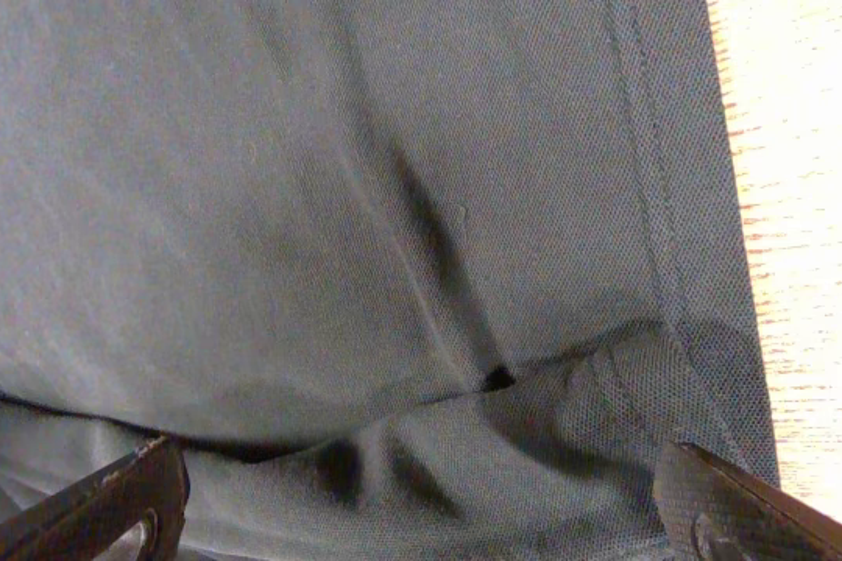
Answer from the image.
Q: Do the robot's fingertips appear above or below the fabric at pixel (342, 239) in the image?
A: Below.
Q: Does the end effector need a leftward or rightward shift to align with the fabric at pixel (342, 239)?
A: Left.
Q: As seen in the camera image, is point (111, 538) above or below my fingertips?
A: Below.
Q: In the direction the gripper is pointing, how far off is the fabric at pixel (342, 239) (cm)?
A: Approx. 7.8 centimetres.
